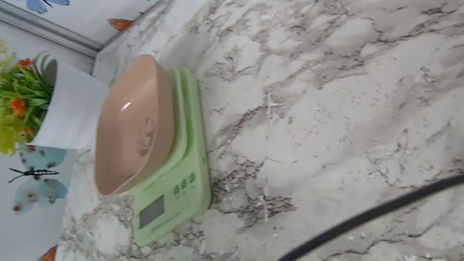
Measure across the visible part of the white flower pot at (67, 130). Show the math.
Real span ~ 11.3 cm
Opposite edges: (63, 148), (79, 70)
Span in pixels = sqrt((79 - 63)**2 + (148 - 70)**2) = 80 px
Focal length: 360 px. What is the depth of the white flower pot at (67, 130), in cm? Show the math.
Depth = focal length * real span / span in pixels = 360 * 11.3 / 80 = 50.9 cm
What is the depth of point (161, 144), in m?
0.37
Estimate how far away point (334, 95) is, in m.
0.30
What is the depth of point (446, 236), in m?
0.22
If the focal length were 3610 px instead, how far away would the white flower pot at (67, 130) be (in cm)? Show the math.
Depth = focal length * real span / span in pixels = 3610 * 11.3 / 80 = 509.9 cm
